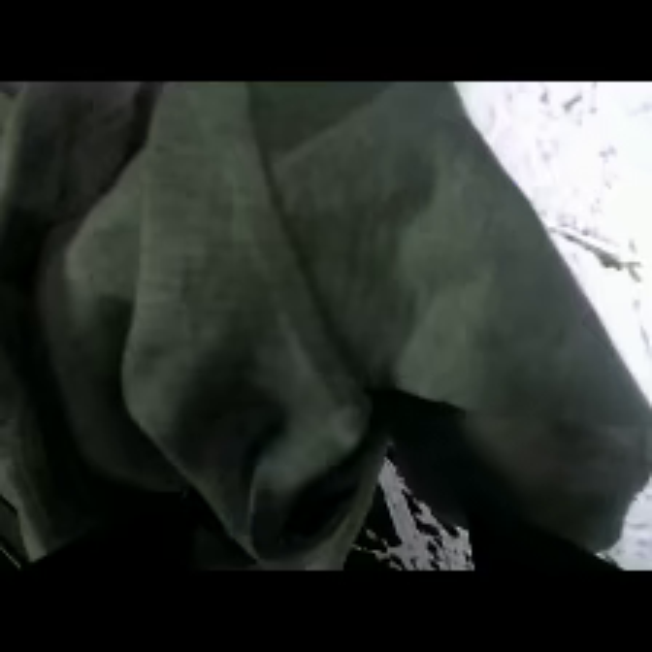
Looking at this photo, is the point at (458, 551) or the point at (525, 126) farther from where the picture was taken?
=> the point at (458, 551)
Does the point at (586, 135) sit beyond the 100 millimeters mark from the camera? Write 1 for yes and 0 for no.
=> 1
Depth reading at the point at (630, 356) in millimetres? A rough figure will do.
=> 224 millimeters
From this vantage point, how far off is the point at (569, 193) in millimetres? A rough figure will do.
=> 223 millimeters
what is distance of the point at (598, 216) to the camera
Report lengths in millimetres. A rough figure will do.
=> 220 millimeters
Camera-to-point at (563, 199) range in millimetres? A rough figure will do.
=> 225 millimeters
